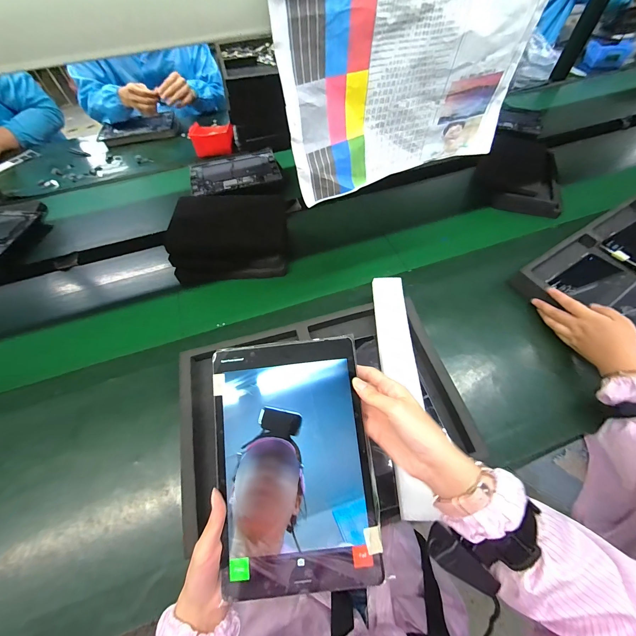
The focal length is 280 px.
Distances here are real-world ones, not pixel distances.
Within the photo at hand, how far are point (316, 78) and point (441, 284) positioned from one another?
48.5 centimetres

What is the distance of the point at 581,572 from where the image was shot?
8.99 inches

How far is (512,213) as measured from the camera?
725mm

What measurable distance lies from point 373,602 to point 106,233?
96.8cm

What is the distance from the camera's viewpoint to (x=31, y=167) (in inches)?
36.59

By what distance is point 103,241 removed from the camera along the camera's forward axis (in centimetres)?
73.8

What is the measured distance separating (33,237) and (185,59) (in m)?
0.86

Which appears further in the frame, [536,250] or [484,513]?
[536,250]

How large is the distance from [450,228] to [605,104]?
118.6 cm

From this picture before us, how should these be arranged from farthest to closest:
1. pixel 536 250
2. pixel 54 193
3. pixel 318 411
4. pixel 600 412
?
1. pixel 54 193
2. pixel 536 250
3. pixel 600 412
4. pixel 318 411

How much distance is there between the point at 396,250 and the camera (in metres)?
0.68

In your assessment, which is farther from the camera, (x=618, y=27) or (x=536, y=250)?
(x=618, y=27)

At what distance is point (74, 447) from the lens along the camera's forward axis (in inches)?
17.89

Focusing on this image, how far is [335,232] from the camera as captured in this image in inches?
34.21

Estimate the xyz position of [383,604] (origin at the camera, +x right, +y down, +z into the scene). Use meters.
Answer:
(0.090, 0.393, 0.383)

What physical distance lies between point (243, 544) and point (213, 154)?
3.390 ft

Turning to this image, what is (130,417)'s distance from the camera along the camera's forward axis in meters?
0.48

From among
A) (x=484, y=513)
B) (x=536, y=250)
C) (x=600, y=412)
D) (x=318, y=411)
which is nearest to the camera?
(x=484, y=513)

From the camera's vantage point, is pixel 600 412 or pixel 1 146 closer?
pixel 600 412

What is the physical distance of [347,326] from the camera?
531mm

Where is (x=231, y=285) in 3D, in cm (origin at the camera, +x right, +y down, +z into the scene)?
(-20.0, -7.4, 64.8)

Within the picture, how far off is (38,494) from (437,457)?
562mm

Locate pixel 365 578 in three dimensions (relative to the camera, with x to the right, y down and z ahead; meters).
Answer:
(0.047, 0.257, 0.276)
